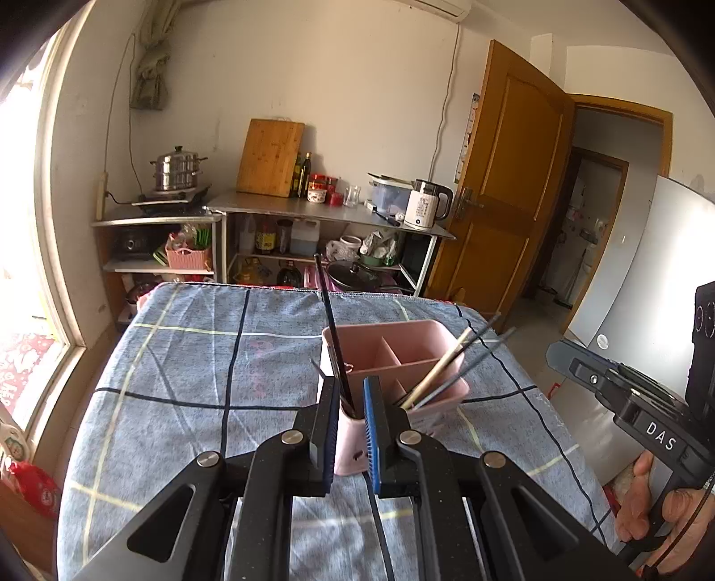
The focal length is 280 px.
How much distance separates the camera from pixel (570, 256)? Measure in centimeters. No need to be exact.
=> I'd say 280 cm.
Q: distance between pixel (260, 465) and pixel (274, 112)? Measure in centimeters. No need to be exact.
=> Close to 165 cm.
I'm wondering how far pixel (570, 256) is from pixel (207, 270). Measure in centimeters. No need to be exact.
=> My estimate is 401 cm.
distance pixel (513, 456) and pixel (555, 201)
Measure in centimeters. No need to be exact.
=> My estimate is 184 cm.
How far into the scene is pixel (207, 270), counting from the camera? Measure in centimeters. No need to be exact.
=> I'd estimate 114 cm.
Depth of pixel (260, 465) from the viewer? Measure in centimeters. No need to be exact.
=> I'd estimate 6 cm.
